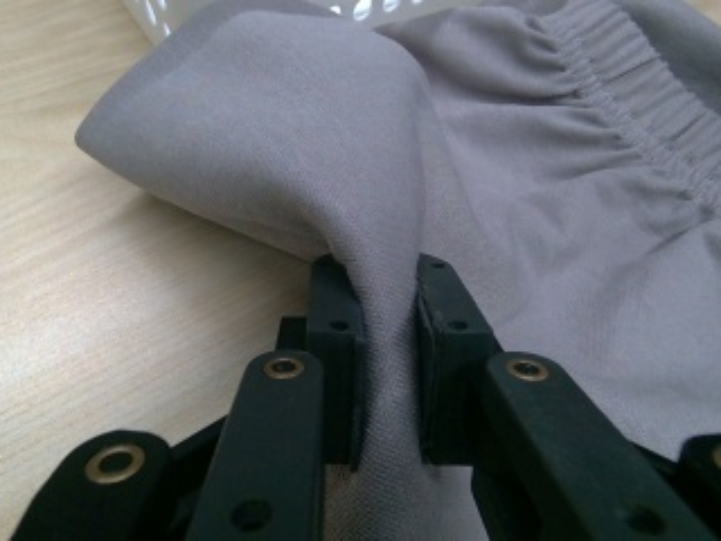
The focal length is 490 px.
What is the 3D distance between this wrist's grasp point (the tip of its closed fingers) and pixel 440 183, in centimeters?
4.9

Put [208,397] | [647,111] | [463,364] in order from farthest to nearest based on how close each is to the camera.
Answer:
[647,111], [208,397], [463,364]

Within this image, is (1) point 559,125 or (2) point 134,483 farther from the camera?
(1) point 559,125

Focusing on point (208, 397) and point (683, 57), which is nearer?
point (208, 397)

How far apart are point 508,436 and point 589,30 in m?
0.170

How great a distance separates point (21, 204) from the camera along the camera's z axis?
0.501ft

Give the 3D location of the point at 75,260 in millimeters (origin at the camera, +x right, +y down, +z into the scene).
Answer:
(-89, -3, 147)

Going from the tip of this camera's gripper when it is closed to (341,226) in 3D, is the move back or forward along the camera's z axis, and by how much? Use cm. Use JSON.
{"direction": "back", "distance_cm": 2.2}

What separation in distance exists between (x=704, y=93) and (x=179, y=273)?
0.198 m

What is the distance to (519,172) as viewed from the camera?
0.572 ft

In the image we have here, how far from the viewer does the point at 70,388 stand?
13.0 centimetres

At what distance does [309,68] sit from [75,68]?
12.7 centimetres

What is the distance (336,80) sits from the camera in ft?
0.363

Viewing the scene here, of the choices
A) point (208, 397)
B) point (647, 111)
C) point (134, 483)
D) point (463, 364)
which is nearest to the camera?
point (134, 483)

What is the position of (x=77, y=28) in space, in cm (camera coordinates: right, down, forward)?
(-11.6, -9.9, 19.4)

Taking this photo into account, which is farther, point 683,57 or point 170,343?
point 683,57

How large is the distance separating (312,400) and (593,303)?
119 millimetres

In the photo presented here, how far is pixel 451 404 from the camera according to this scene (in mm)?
81

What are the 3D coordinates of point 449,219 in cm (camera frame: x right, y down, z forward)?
(2.5, -1.5, 14.2)

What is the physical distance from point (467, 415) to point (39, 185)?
154mm

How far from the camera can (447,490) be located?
8.9 cm

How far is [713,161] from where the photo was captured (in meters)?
0.180

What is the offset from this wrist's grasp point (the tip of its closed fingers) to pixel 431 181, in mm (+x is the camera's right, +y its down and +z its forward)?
(16, -33, 30)

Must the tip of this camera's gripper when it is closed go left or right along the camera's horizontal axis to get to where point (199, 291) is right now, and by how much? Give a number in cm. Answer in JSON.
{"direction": "left", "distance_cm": 5.4}

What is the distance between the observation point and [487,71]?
0.179 metres

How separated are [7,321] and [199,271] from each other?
5.5 centimetres

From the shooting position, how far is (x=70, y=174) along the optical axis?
16.1cm
